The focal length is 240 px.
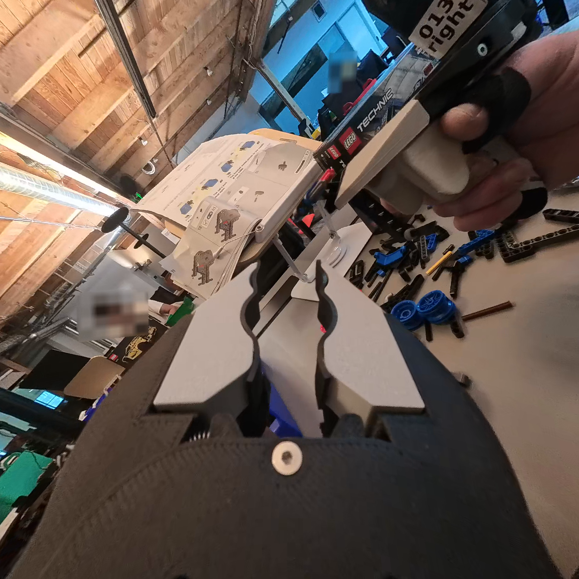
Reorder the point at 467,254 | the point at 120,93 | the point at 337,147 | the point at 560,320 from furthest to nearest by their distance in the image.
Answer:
1. the point at 120,93
2. the point at 337,147
3. the point at 467,254
4. the point at 560,320

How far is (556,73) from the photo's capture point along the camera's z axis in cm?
12.8

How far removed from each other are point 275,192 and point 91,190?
5380 millimetres

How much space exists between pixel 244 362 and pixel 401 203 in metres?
0.161

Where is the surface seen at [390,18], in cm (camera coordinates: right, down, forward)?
(7.3, -19.7, 17.7)

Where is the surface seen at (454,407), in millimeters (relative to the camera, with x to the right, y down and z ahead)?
(42, 30, 62)

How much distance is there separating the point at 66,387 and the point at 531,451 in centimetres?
227.3

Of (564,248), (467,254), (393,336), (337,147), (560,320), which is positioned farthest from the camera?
(337,147)

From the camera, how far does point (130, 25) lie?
323.1 centimetres

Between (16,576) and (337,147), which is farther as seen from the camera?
(337,147)

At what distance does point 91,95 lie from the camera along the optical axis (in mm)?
3505

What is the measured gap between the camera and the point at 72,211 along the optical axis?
468.0 centimetres

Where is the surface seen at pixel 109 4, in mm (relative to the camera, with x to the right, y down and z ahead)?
(-1723, -2725, 2319)

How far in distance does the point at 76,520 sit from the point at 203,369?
36 mm

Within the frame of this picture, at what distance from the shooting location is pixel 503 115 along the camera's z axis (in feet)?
0.413

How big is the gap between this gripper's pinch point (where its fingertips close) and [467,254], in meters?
0.255

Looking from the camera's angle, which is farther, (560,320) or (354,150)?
(354,150)

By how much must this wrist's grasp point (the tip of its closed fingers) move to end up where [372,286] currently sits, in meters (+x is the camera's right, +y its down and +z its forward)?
(0.131, 0.011, 0.233)

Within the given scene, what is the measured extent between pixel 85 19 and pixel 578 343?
13.981ft

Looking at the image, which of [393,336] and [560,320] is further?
[560,320]

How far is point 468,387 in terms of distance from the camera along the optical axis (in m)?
0.202

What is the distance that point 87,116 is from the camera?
11.597 ft

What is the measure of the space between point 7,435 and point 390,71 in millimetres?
7528

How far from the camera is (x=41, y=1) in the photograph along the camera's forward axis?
230.6 cm

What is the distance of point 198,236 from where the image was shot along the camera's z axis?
44.8 cm

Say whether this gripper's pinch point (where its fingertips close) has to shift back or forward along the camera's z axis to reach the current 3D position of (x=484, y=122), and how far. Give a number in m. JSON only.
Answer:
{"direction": "back", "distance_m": 0.024}

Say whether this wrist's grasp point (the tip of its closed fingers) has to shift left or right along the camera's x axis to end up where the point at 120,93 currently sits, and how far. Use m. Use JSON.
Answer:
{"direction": "left", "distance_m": 2.519}
